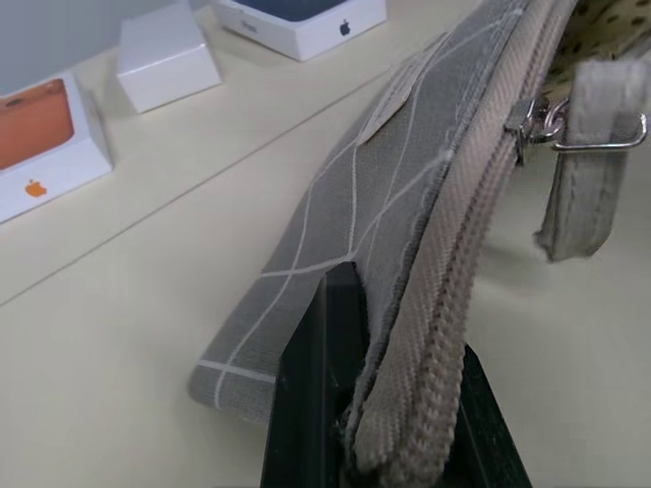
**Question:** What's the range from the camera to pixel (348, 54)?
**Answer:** 13.0 inches

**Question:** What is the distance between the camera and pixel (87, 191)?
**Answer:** 10.8 inches

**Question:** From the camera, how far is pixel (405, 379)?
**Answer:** 2.2 inches

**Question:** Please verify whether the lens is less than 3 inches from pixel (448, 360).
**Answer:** Yes

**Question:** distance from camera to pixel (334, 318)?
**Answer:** 2.7 inches

